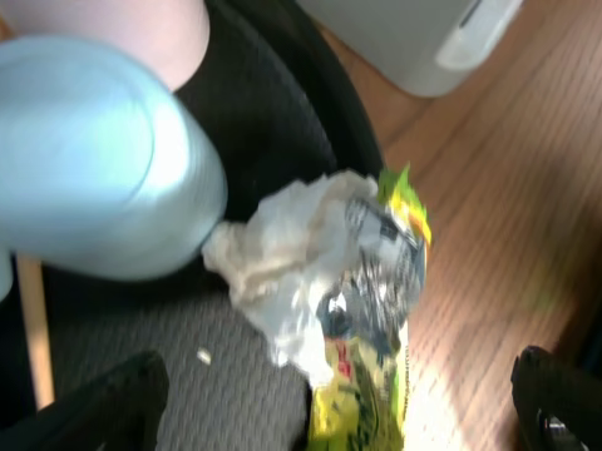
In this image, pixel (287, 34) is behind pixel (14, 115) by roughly 3 in.
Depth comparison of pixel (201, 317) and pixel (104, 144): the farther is pixel (201, 317).
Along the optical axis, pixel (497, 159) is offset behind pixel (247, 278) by 2 in.
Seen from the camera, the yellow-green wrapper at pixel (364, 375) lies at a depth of 6 in.
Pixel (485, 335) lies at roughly 8 in from the camera.
